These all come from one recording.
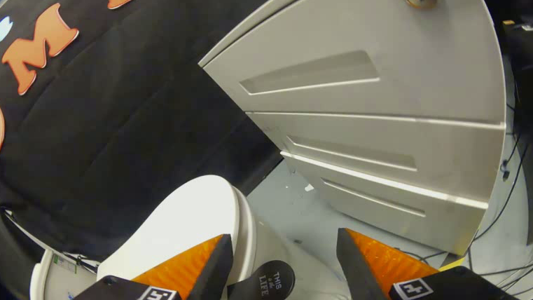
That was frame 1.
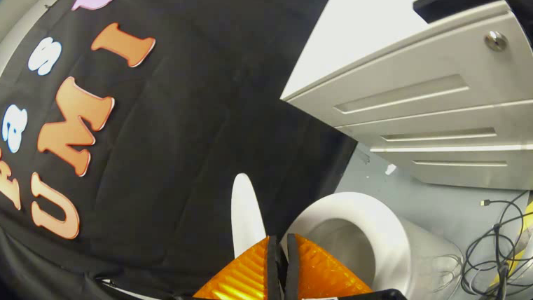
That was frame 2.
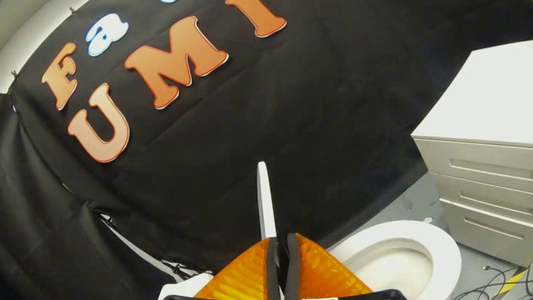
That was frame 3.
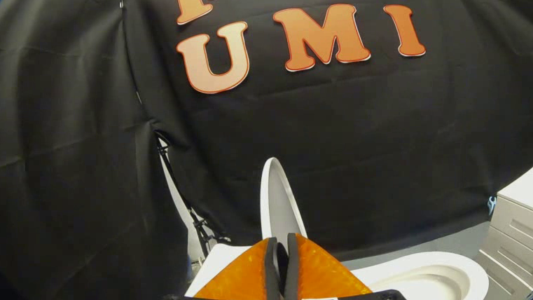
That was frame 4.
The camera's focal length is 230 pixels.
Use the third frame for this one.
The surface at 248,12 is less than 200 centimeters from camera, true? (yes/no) yes
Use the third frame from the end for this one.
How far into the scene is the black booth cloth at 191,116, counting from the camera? 92.0 centimeters
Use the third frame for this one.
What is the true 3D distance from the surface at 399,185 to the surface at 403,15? 111.4 centimeters
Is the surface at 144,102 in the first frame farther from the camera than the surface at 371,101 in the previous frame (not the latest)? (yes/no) no
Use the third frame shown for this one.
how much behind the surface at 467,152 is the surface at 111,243 56.4 centimeters
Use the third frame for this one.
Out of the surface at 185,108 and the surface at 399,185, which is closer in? the surface at 185,108
